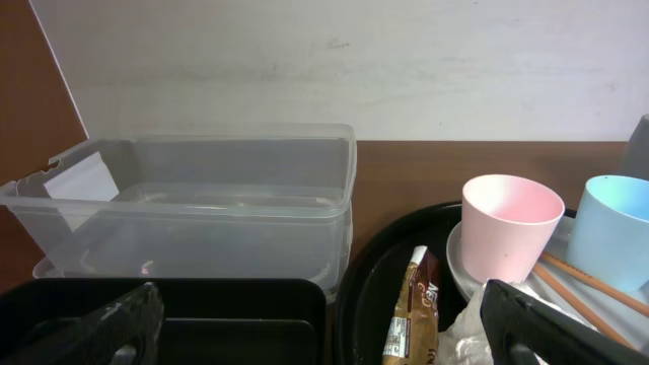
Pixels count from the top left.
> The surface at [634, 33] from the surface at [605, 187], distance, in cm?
37.6 cm.
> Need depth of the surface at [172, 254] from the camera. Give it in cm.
30.0 cm.
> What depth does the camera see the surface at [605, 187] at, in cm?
29.7 cm.
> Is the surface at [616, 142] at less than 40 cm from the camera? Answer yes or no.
No.
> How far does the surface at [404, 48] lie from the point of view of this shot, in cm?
53.3 cm.
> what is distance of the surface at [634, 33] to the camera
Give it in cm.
50.0 cm.
